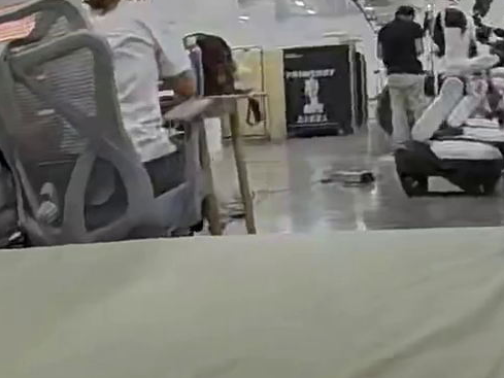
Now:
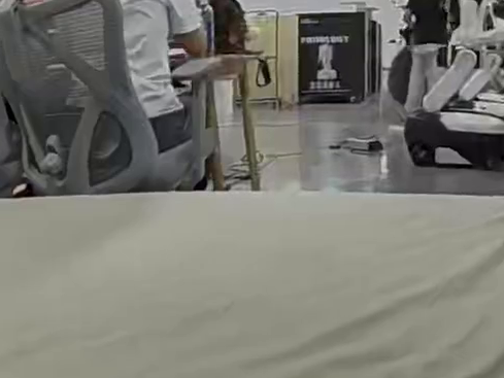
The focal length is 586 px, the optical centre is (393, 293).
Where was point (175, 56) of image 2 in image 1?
[166, 98]
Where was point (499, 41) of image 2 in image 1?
[484, 67]
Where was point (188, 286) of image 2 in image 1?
[199, 337]
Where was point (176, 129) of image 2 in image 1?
[171, 172]
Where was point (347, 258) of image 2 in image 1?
[357, 300]
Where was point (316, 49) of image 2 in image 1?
[302, 84]
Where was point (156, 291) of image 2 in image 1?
[167, 344]
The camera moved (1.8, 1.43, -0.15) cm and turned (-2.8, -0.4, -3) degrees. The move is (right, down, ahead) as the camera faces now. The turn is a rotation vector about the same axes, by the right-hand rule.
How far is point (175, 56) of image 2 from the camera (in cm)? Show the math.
Match in image 1: (166, 98)
Lens distortion: too large to triangulate
Depth by eye: about 169.5 cm
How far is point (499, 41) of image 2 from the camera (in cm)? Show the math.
Match in image 1: (484, 67)
Lens distortion: too large to triangulate
Depth by eye: about 344.9 cm
